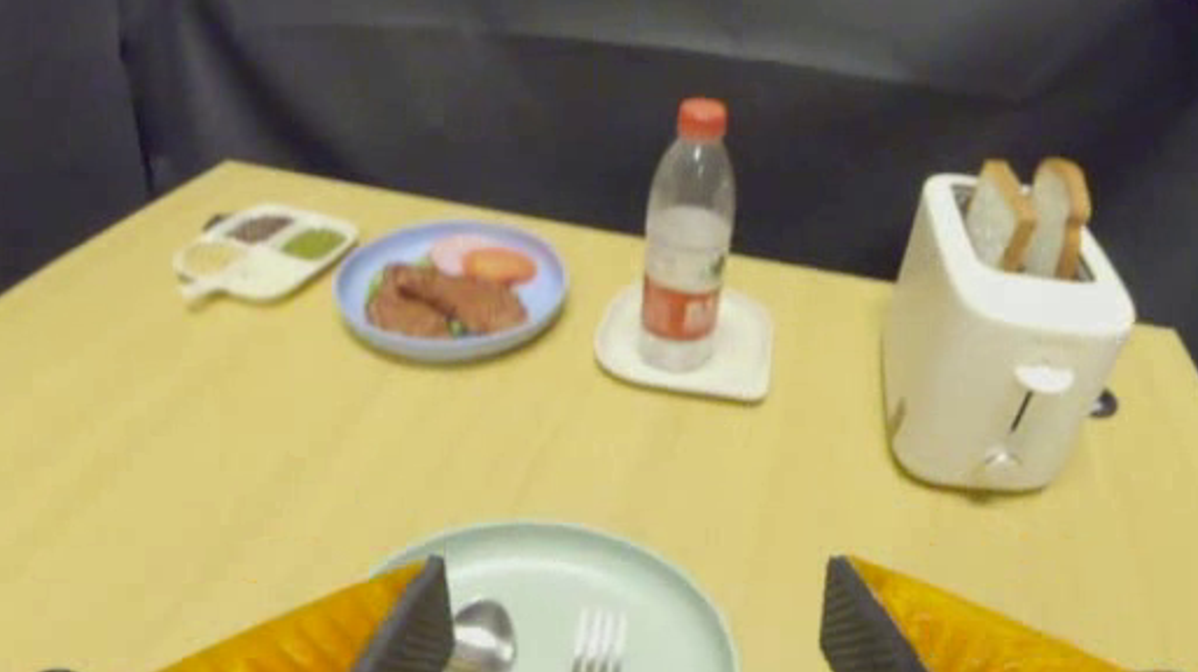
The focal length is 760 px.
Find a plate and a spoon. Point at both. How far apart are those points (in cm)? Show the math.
Plate: at (407, 248), depth: about 67.2 cm
Spoon: at (479, 663), depth: about 31.2 cm
Gap across the image: about 27.4 cm
Depth gap = 67.2 - 31.2 = 36.0 cm
Distance = sqrt(gap across the image^2 + depth gap^2) = sqrt(27.4^2 + 36.0^2) = 45.2 cm
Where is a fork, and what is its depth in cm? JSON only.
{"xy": [603, 633], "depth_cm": 34.1}
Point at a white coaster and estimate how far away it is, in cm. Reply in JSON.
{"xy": [739, 372], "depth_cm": 57.4}
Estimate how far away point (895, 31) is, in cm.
71.7
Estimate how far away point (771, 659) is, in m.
0.34
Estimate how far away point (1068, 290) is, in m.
0.40
